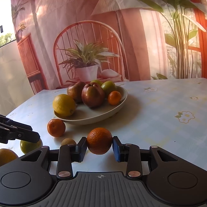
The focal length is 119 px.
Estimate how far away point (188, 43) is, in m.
0.36
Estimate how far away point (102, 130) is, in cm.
13.5
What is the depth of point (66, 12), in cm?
43.8
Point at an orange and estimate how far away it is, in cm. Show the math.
Position in the image: (99, 141)
Opposite edges: (99, 127), (99, 154)
Size in pixels = 154 - 127 = 27 px
Actual size ≈ 3.2 cm
Distance = focal length · actual size / size in pixels = 119 · 3.2 / 27 = 14.1 cm
